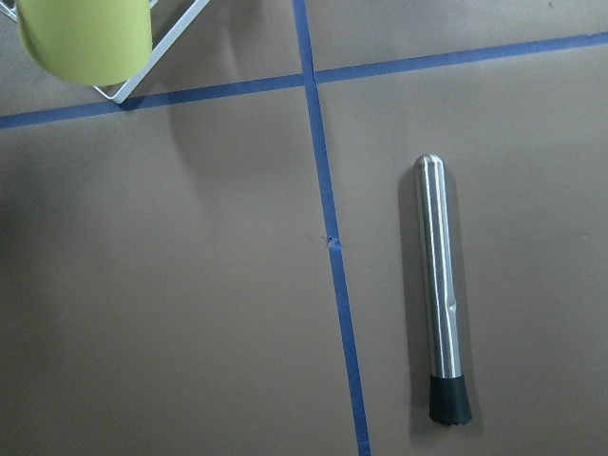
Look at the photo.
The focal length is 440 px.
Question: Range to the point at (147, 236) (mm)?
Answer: About 355 mm from the camera.

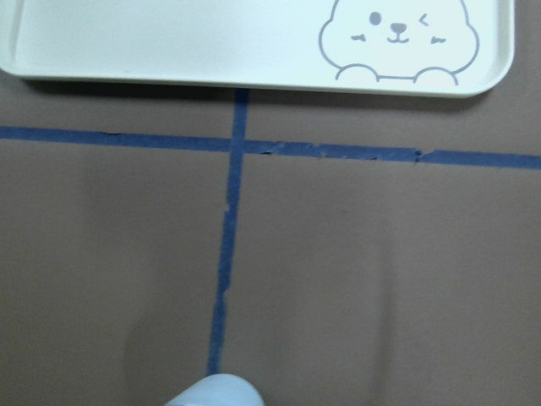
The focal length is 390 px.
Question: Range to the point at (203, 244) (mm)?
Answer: About 274 mm from the camera.

